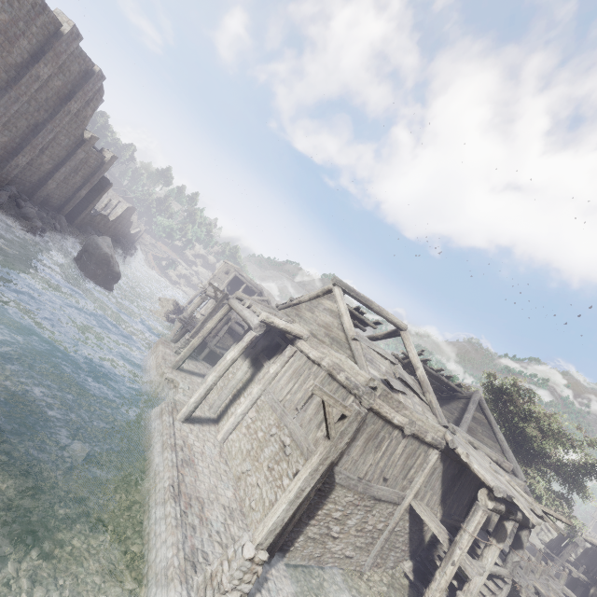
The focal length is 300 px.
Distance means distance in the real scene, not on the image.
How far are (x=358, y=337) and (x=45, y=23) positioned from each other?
2715 cm

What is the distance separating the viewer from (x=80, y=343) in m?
14.8

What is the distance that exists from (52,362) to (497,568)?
18.8 meters

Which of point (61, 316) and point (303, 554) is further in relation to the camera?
point (61, 316)

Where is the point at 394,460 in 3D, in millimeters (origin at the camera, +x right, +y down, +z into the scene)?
(3371, 5706, 10523)

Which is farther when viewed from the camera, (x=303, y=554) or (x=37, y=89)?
(x=37, y=89)

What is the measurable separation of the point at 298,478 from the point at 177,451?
5.51 meters

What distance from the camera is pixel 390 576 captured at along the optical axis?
11.6m

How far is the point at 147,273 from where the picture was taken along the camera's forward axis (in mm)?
55688

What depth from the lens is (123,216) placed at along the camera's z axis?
5062 centimetres

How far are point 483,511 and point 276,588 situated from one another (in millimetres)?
6929

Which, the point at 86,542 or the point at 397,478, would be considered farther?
the point at 397,478

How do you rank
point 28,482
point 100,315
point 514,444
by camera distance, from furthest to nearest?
1. point 514,444
2. point 100,315
3. point 28,482

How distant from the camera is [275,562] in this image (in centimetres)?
872

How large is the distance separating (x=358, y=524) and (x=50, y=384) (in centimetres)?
1191

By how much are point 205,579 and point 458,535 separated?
8205mm

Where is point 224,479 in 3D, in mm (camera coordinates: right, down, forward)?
(-2603, 6368, 10477)

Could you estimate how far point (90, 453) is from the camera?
8.99 meters

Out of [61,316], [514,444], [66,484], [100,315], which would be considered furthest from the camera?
[514,444]

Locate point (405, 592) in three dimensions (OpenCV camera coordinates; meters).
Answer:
(3.98, 10.95, 11.11)

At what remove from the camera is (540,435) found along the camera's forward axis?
20688 millimetres

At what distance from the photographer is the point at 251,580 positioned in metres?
6.18

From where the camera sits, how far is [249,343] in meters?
12.3
